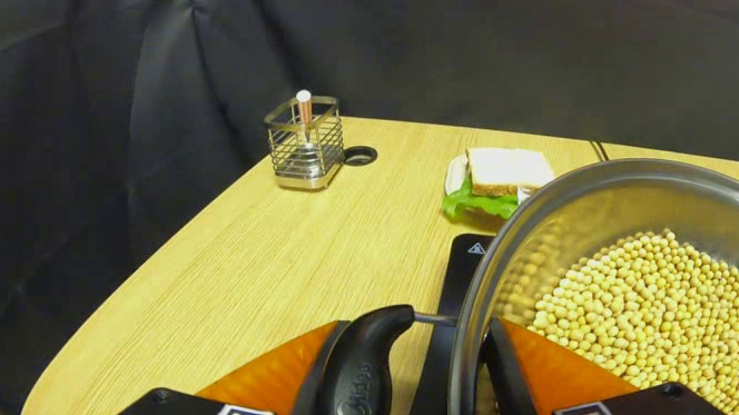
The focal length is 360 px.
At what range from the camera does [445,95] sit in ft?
1.75

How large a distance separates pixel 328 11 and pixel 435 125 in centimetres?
28.3

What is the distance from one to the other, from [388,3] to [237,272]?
18.36 inches

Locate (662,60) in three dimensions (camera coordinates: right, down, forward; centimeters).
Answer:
(45.0, -24.4, 36.3)

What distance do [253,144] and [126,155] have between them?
0.32m

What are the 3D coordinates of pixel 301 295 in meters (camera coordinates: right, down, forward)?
(-0.066, 0.095, 0.326)

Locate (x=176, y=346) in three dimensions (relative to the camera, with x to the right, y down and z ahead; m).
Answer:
(-0.181, 0.151, 0.274)

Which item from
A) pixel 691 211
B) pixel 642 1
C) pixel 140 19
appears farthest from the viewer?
pixel 140 19

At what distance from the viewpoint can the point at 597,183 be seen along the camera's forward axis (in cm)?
17.4

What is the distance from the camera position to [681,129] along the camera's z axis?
419 mm

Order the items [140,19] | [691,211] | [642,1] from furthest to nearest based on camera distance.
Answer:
1. [140,19]
2. [642,1]
3. [691,211]

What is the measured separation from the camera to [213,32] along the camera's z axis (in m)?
0.59

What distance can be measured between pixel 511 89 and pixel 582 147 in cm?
16.1

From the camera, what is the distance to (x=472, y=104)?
53.2cm

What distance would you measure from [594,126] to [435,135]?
271mm

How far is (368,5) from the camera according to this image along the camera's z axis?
463 mm

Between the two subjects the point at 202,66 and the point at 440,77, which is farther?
the point at 202,66

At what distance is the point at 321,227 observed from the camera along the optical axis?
40.6 cm

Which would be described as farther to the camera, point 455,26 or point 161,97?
point 161,97

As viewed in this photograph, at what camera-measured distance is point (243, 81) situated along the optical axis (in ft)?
2.11

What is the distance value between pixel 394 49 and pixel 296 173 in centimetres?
26.8

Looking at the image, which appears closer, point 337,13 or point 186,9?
point 337,13

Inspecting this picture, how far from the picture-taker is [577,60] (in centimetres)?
42.4
